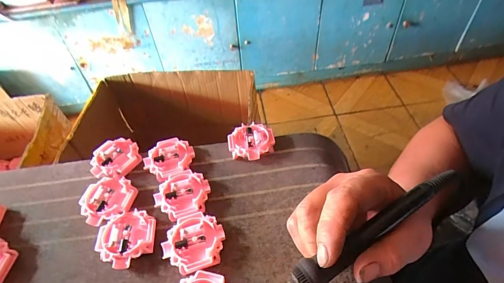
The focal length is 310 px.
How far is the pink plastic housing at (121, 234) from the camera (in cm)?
29.0
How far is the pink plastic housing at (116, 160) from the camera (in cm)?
35.6
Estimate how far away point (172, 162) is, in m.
0.341
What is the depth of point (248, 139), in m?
0.348
